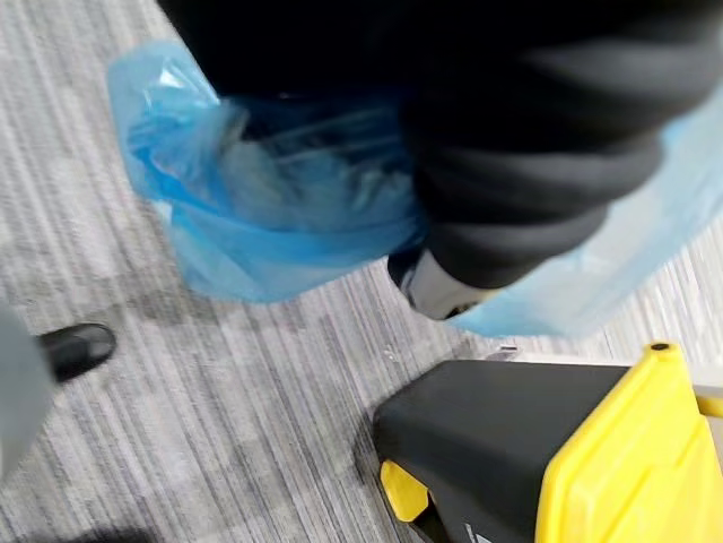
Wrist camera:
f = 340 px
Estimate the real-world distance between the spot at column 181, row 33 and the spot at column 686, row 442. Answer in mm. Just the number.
576

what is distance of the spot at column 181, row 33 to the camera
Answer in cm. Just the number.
6.5

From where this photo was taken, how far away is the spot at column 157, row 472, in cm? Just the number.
51.7

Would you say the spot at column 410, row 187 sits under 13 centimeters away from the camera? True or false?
True.

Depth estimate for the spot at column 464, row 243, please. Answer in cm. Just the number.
6.9

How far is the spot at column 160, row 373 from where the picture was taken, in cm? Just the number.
53.0

